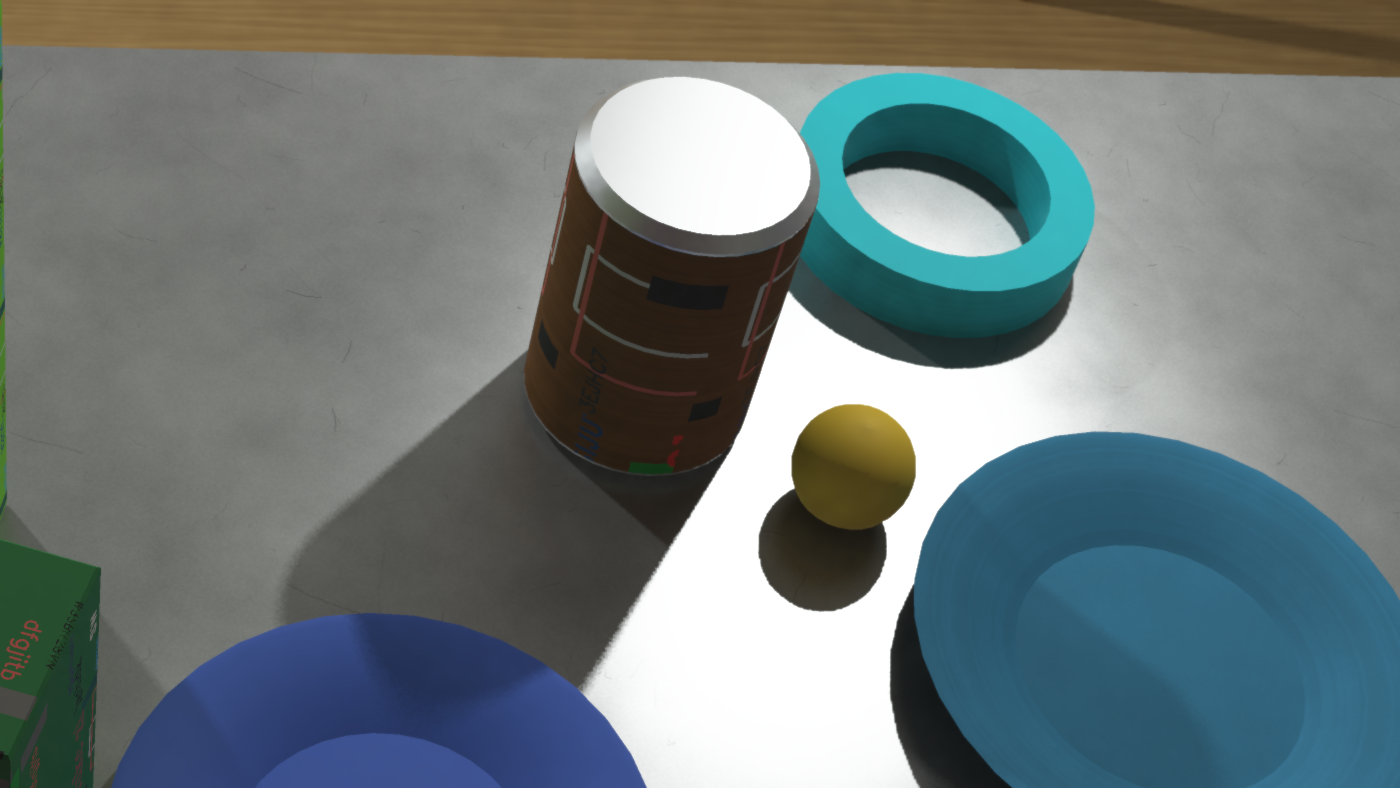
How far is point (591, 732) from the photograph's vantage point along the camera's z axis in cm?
71.0

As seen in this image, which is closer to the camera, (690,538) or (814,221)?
(690,538)

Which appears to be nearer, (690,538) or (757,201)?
(757,201)

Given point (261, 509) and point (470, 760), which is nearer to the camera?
point (470, 760)

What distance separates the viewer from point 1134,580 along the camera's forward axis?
802mm

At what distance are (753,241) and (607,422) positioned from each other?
0.088 metres

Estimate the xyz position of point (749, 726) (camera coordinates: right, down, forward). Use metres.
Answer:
(0.015, 0.098, 0.741)

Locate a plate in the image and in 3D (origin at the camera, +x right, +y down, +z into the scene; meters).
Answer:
[1156, 623], at (0.145, 0.073, 0.793)

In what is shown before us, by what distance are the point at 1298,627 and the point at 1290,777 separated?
0.059 metres

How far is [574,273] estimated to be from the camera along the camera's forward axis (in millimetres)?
745

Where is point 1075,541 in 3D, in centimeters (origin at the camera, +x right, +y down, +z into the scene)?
(12.1, 4.8, 80.6)

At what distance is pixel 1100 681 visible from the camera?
77.3 cm

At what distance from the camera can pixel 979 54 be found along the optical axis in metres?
2.000

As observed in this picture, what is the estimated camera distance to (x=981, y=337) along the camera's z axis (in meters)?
0.866

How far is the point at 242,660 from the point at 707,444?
0.550 ft

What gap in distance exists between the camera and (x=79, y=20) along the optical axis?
1.819m

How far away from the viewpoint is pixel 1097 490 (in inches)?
32.06

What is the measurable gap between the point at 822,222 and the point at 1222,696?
21.0cm
